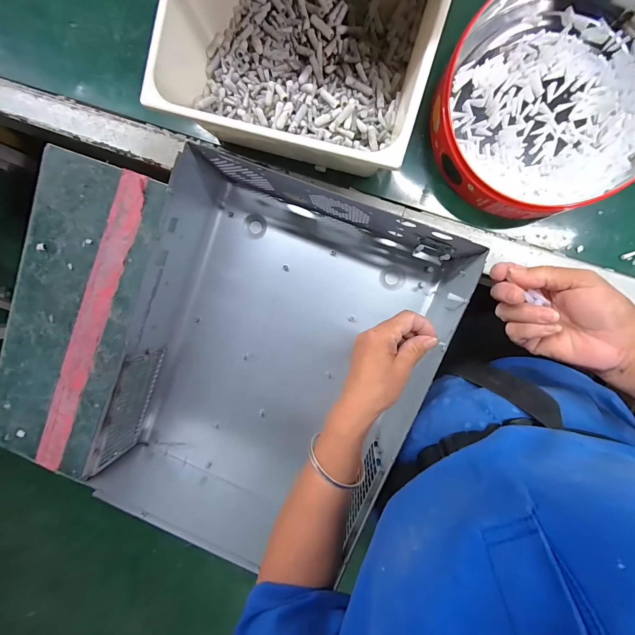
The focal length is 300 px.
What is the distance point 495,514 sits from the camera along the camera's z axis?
6.95 inches

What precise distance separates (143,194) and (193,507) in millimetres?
455

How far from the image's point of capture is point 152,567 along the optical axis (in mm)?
1806

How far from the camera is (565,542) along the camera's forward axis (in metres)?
0.152

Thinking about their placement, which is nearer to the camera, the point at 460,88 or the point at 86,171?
the point at 460,88

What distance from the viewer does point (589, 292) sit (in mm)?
243

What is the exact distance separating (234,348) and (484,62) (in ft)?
1.588

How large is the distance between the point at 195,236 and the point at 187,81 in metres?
0.175

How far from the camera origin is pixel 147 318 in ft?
1.184

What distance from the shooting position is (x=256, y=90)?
0.365 m

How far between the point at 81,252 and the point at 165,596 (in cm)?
238.7

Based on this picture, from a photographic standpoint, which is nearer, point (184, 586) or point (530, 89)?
point (530, 89)

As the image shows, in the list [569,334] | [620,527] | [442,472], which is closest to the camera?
[620,527]

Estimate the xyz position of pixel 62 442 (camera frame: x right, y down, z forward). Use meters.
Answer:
(-0.429, 0.209, 0.493)

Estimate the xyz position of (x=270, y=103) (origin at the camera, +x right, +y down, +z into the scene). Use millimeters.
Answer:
(-56, -248, 349)

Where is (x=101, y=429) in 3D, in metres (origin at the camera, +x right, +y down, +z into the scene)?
(-0.261, 0.135, 0.356)

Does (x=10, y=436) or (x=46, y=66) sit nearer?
(x=46, y=66)

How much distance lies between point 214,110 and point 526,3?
0.384 metres

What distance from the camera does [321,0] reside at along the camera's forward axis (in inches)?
14.29

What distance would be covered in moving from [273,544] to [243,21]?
59.2 cm

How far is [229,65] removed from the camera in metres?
0.356

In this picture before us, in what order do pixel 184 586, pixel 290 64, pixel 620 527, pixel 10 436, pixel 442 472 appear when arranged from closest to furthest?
1. pixel 620 527
2. pixel 442 472
3. pixel 290 64
4. pixel 10 436
5. pixel 184 586

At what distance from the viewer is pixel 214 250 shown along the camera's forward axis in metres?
0.419
